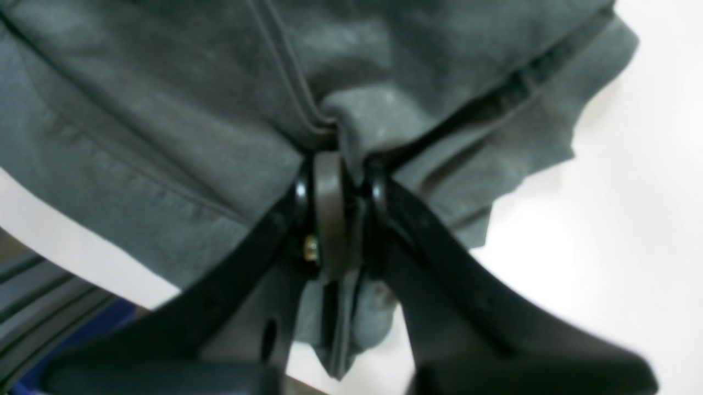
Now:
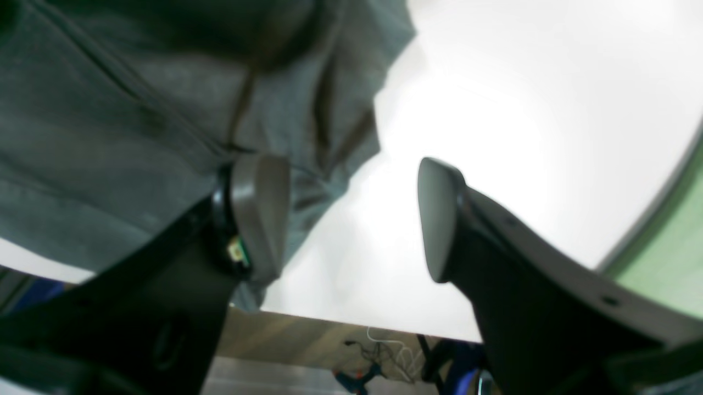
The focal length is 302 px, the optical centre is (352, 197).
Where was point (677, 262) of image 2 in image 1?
out of view
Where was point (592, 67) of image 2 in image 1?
out of view
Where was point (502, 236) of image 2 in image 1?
on the gripper
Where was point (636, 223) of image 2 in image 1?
out of view
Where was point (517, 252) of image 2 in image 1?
on the gripper
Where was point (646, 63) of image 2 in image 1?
out of view
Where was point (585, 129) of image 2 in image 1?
out of view
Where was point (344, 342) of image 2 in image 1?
out of view
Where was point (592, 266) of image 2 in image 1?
out of view
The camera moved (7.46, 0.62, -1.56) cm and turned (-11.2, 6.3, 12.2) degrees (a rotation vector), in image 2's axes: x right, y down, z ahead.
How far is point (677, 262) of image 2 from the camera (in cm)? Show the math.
In image 1: out of view, so can't triangulate
Depth by eye ≈ 20.8 cm
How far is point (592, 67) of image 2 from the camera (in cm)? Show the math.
In image 1: out of view, so can't triangulate
Depth by eye ≈ 14.0 cm
